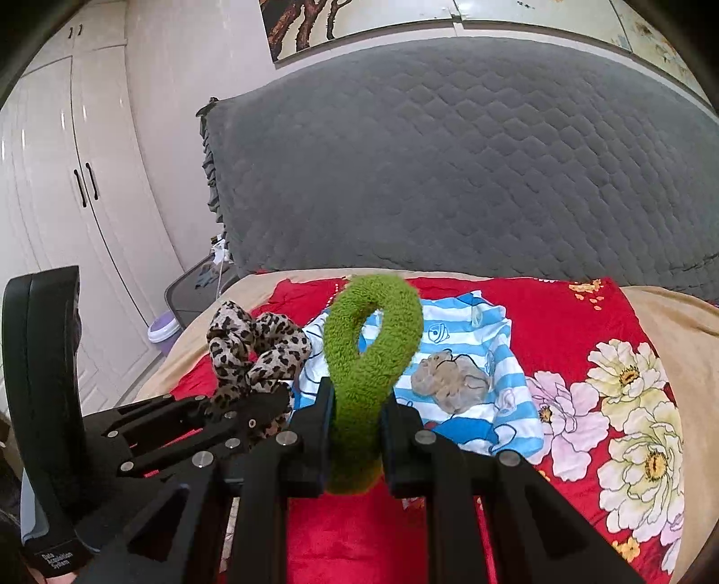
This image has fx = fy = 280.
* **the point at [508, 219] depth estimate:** 51.9cm
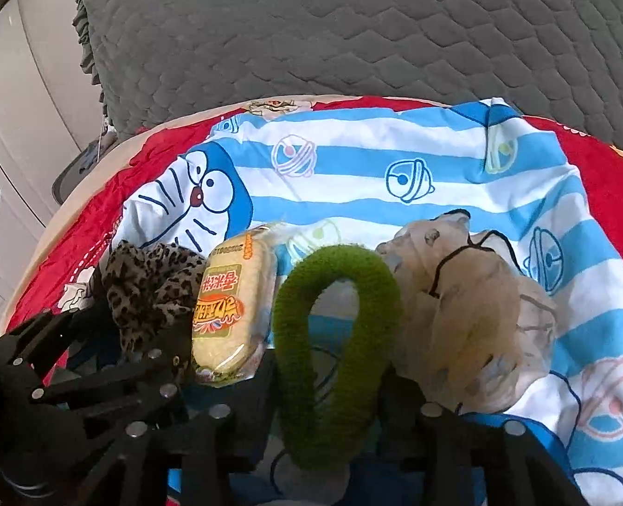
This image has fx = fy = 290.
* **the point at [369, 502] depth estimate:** 8.1cm
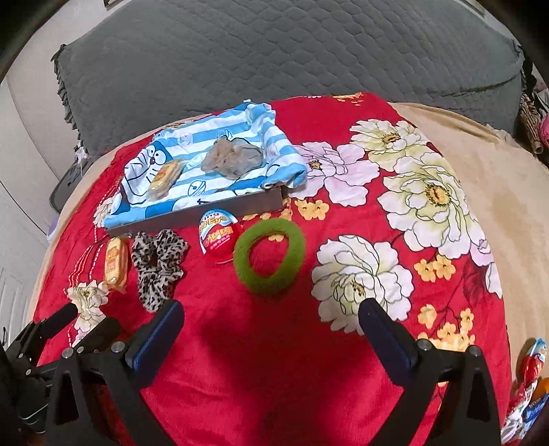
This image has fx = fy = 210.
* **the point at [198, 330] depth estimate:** 19.6cm
